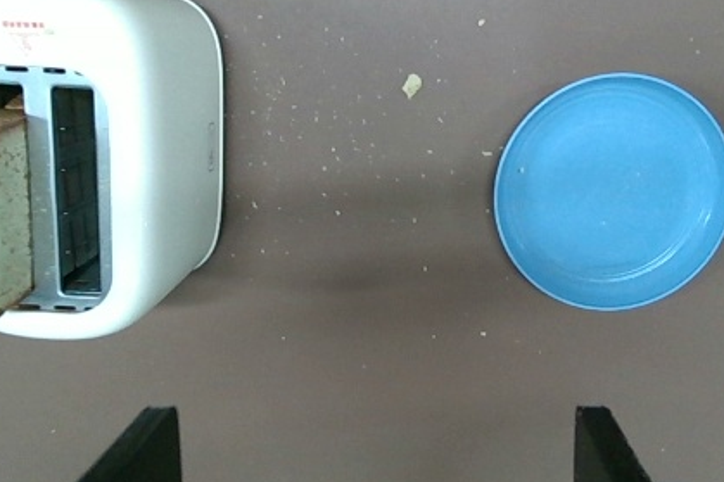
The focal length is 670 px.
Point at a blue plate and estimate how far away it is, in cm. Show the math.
Position in the image: (614, 187)
Endpoints: (615, 75), (615, 310)
Apparent span = 310 - 75 = 235 px
True span ≈ 19.8 cm
Distance from the camera = focal length * true span / apparent span = 670 * 19.8 / 235 = 56.5 cm
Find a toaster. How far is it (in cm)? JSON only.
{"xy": [111, 57], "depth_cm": 38.5}
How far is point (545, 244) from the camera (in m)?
0.569
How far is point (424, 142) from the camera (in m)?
0.559
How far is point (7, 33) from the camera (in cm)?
37.9
